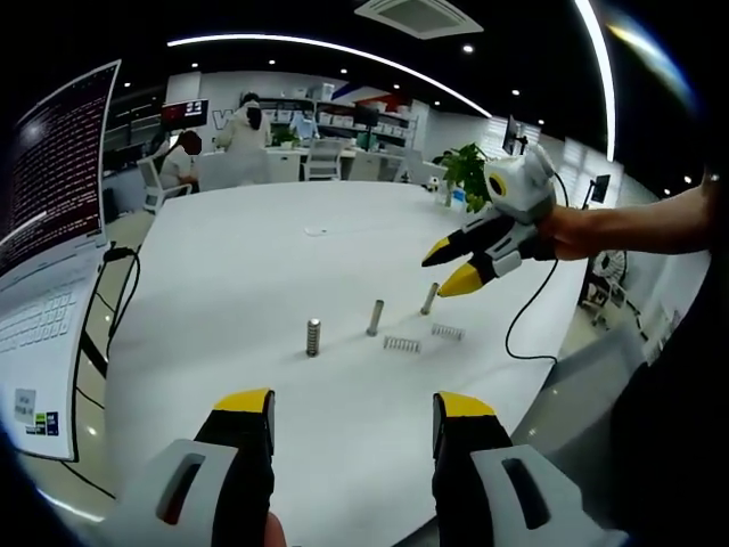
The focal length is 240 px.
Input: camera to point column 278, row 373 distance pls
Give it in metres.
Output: 0.265 m
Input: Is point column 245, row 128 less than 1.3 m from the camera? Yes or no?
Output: No
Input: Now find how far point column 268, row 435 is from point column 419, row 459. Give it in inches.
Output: 8.0 in
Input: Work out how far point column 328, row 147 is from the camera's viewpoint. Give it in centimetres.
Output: 276.6 cm
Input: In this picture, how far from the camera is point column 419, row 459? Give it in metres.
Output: 0.197 m
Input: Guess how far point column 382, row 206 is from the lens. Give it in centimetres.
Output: 89.1 cm
